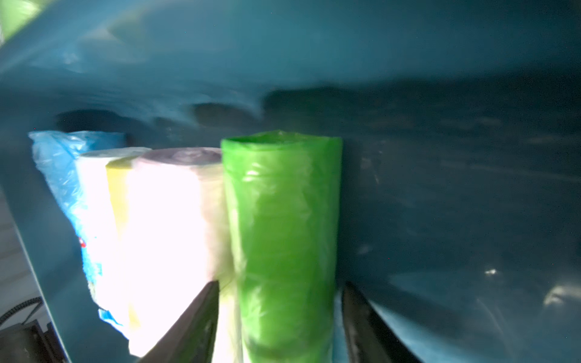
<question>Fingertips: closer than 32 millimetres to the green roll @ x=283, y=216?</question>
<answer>No.</answer>
